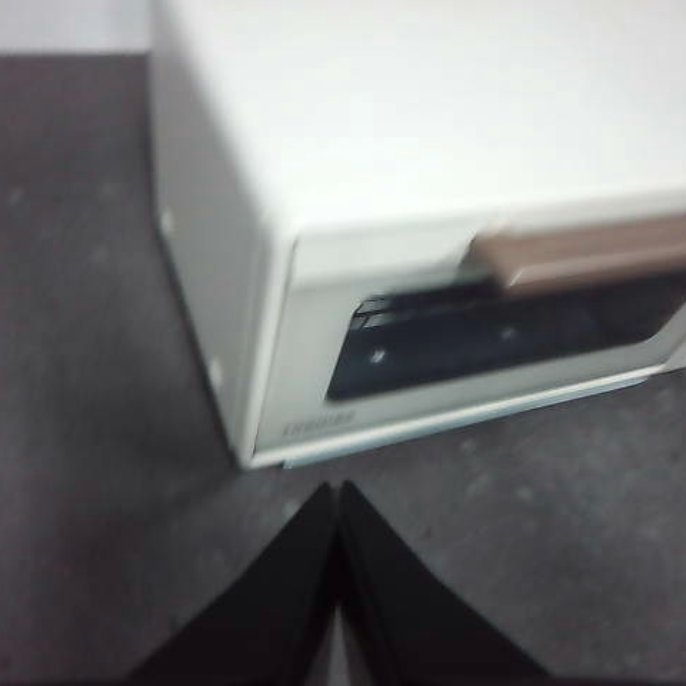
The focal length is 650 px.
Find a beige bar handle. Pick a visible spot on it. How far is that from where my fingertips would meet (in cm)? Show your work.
Where the fingertips would meet: pixel (343, 499), depth ≈ 12.3 cm
Beige bar handle: pixel (576, 257), depth ≈ 25.0 cm
Forward = object depth - fingertip depth = 25.0 - 12.3 = 12.7 cm
Right of the fingertips ≈ 9.1 cm
Down from the fingertips ≈ -6.3 cm
Total distance = sqrt(forward^2 + right^2 + down^2) = sqrt(12.7^2 + 9.1^2 + (-6.3)^2) = 16.8 cm
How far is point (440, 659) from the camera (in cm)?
6.7
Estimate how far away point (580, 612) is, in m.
0.364
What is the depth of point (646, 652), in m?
0.356
